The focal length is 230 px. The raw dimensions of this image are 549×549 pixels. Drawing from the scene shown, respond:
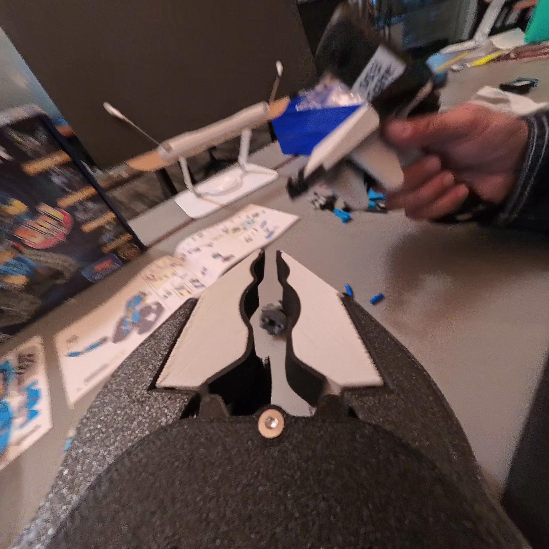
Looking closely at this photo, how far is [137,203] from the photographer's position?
2.653 metres

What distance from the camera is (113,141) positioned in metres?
0.350

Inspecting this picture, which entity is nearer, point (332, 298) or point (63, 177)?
point (332, 298)

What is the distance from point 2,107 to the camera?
2.493 metres

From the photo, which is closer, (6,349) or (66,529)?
(66,529)

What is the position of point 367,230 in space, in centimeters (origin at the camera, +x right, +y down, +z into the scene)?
(12.9, -6.1, 31.9)

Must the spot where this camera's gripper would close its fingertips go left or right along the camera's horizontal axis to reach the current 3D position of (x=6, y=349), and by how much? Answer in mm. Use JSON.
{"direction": "left", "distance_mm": 372}

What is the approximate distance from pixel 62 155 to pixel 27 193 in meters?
0.063

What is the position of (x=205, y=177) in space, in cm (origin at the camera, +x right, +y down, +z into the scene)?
(-71.6, -101.4, 239.9)

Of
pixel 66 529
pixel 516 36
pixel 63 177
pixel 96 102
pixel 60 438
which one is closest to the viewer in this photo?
pixel 66 529

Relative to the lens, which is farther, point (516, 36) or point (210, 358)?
point (516, 36)

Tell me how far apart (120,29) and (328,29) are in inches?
12.88

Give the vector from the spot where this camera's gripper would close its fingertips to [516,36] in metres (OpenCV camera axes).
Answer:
(0.945, -0.913, 0.745)

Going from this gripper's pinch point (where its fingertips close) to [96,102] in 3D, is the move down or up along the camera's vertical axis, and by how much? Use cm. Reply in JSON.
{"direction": "up", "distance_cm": 23.5}

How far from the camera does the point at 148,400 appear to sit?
0.195ft

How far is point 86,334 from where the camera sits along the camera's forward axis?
0.988 ft

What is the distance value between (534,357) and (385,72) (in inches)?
10.40

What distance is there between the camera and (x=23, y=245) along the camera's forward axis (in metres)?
0.302

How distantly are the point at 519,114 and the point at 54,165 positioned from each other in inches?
31.32

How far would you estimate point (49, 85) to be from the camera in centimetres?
31.1

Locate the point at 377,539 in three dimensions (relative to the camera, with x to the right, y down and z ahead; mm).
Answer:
(17, 43, 37)

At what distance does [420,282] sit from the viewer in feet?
0.787

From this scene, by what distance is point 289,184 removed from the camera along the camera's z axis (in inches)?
6.06

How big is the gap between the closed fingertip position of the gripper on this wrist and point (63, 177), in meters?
0.331

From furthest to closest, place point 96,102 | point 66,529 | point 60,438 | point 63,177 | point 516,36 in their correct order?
point 516,36 → point 96,102 → point 63,177 → point 60,438 → point 66,529

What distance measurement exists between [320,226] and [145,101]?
0.331m

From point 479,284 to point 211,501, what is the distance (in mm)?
279
